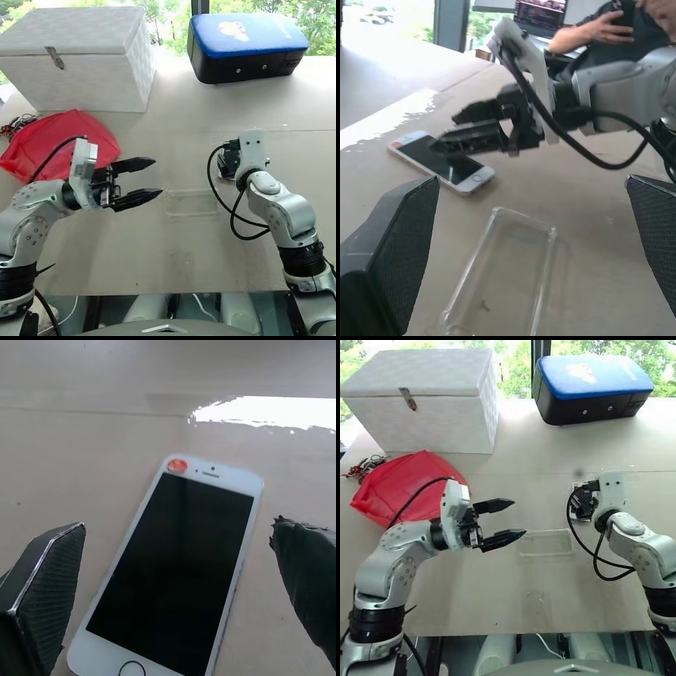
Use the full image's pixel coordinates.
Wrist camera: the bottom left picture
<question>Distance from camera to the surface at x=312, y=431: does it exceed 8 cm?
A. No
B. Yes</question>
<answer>B.</answer>
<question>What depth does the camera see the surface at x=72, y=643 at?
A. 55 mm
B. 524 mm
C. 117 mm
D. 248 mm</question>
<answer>C.</answer>
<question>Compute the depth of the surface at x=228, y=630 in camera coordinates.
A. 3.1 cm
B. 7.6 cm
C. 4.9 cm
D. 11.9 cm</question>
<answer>D.</answer>
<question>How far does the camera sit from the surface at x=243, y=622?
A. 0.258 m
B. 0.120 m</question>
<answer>B.</answer>
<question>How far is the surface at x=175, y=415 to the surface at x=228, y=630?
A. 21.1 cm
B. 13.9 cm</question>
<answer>B.</answer>
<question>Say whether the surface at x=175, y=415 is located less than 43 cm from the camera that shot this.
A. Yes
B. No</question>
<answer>A.</answer>
